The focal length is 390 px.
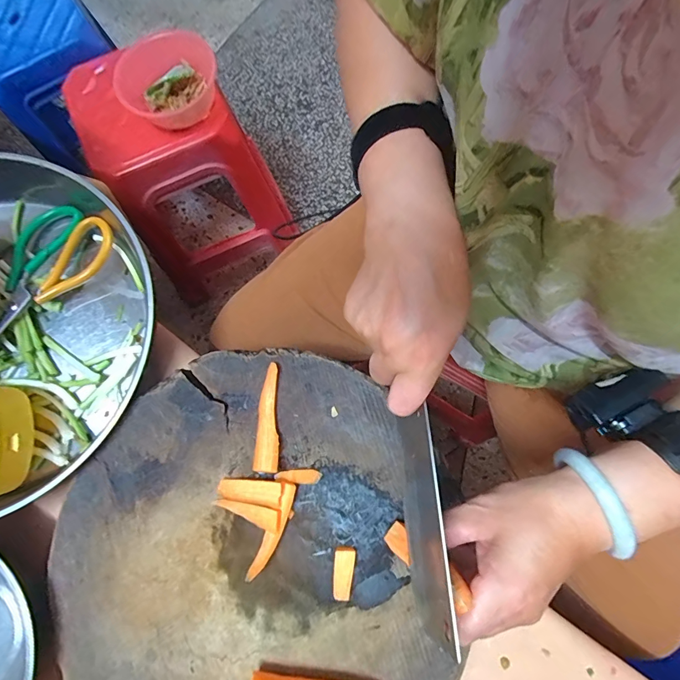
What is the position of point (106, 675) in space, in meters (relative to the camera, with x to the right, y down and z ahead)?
(-0.189, 0.272, 0.319)

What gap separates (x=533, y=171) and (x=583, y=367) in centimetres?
22.2

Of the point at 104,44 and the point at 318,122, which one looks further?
the point at 318,122

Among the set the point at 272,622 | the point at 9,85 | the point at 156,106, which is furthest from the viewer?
the point at 9,85

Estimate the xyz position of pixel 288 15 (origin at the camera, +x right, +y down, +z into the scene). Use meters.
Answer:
(-0.207, -1.295, 1.571)

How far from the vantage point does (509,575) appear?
0.233 metres

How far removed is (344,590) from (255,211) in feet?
2.882

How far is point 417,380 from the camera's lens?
248 millimetres

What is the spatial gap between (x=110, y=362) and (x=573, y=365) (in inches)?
18.27

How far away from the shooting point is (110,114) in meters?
0.769

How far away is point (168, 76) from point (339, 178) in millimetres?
678

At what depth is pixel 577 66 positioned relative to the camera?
182 millimetres

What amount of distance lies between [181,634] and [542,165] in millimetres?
436

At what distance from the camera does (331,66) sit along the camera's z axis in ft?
4.748

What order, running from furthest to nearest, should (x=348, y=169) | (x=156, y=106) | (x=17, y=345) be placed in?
1. (x=348, y=169)
2. (x=156, y=106)
3. (x=17, y=345)

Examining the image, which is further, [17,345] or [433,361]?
[17,345]

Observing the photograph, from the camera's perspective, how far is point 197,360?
37.6 centimetres

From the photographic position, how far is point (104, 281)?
43.4cm

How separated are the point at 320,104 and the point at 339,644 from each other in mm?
1520

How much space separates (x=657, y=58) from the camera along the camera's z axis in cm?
14.7

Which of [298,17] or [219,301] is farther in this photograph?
[298,17]

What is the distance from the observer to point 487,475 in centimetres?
105.7

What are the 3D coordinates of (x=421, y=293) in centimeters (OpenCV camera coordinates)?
(5.0, -2.9, 24.1)
